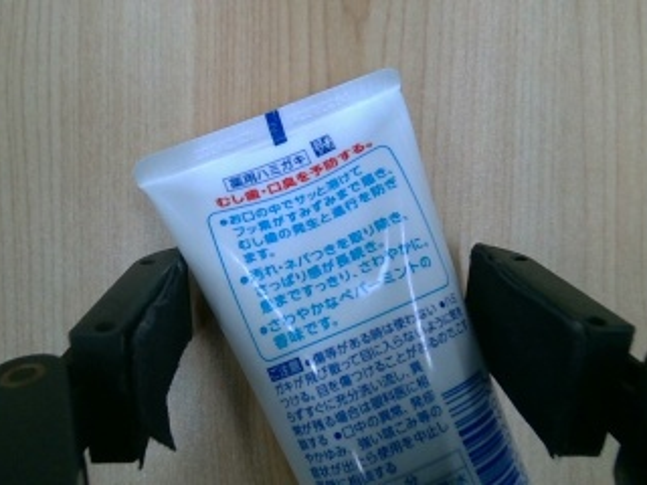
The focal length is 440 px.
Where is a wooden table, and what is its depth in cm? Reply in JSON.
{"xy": [17, 122], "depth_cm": 10.3}
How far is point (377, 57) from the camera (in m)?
0.11
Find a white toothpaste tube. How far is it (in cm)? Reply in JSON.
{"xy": [320, 251], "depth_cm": 7.5}
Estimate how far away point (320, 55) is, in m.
0.10
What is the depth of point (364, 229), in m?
0.08
